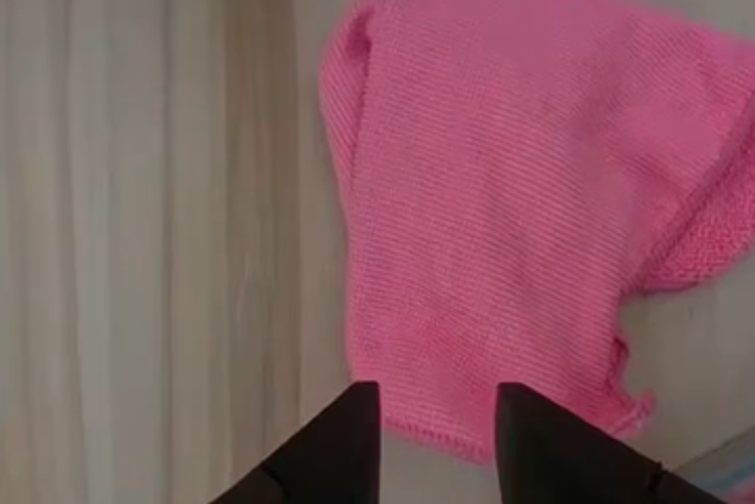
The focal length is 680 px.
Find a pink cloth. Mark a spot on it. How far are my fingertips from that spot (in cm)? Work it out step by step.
Where the fingertips would meet: at (451, 421), depth ≈ 11.0 cm
Pink cloth: at (542, 192), depth ≈ 21.9 cm
Ahead = object depth − fingertip depth = 21.9 − 11.0 = 10.9 cm
Right of the fingertips ≈ 3.9 cm
Down from the fingertips ≈ -5.5 cm
Straight-line distance = √(ahead² + right² + down²) = √(10.9² + 3.9² + (-5.5)²) = 12.8 cm
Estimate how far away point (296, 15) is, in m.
0.26
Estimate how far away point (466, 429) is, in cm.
20.6
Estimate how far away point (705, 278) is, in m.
0.25
